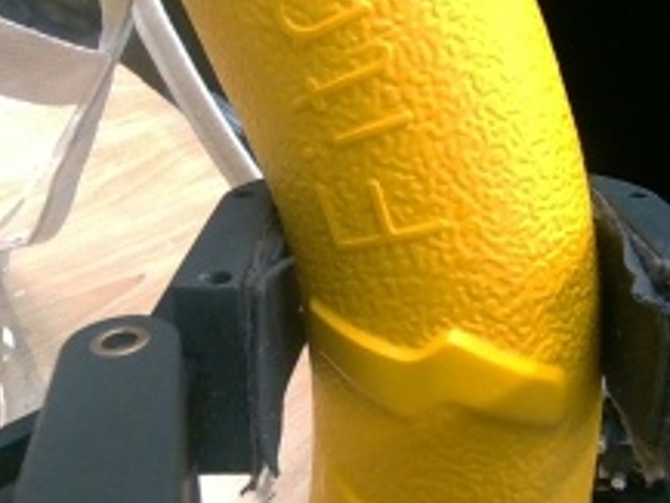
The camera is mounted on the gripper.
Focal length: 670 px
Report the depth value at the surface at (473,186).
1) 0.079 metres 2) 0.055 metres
1) 0.079 metres
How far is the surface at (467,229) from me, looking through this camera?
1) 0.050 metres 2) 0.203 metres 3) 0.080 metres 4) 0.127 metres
3) 0.080 metres
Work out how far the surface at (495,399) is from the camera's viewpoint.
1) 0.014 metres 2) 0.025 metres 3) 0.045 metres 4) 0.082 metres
4) 0.082 metres
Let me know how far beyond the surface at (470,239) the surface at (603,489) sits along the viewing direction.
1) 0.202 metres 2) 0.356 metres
1) 0.202 metres
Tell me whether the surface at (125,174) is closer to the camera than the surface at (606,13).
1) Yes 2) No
1) Yes
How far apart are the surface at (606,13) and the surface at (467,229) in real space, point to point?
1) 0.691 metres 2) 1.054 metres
2) 1.054 metres
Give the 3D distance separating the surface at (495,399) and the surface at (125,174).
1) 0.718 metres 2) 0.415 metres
2) 0.415 metres
